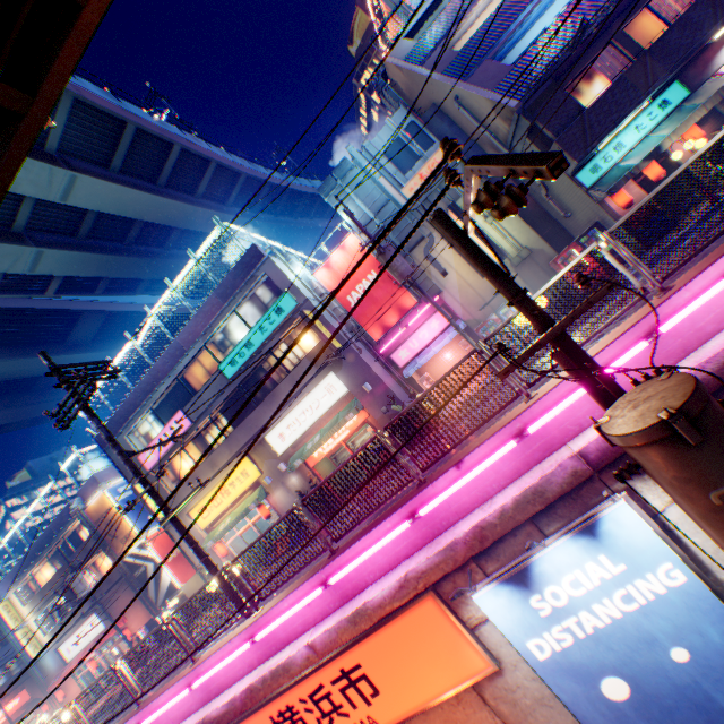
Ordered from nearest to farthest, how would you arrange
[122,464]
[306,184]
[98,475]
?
[122,464]
[98,475]
[306,184]

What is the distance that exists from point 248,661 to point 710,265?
1129 cm

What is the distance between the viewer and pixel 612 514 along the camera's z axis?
486 cm

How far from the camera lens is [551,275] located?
16.7m

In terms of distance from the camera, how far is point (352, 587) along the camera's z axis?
7133 mm

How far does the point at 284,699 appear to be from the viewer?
728 centimetres

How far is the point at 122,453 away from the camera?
31.8ft

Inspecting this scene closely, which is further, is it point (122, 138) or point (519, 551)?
point (122, 138)

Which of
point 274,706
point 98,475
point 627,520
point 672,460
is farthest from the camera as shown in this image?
point 98,475

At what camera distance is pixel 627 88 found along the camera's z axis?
12.8 meters

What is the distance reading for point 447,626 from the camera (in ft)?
20.3

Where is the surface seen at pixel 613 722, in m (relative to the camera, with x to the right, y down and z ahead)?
(3.57, 5.12, 5.14)

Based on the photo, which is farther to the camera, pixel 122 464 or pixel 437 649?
pixel 122 464

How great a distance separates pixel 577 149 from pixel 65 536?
1612 inches

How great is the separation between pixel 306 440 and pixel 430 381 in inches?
308

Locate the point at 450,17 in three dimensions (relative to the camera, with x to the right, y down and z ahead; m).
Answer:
(4.44, -17.22, 18.09)

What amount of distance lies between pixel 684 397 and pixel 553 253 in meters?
15.9

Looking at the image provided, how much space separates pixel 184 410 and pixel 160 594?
51.0 ft

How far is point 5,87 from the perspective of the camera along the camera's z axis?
4953 millimetres

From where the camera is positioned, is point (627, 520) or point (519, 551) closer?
point (627, 520)

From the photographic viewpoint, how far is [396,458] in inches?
281

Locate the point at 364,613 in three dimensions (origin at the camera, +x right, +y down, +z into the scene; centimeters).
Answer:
(5, 454, 653)

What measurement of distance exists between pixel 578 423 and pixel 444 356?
15.1m
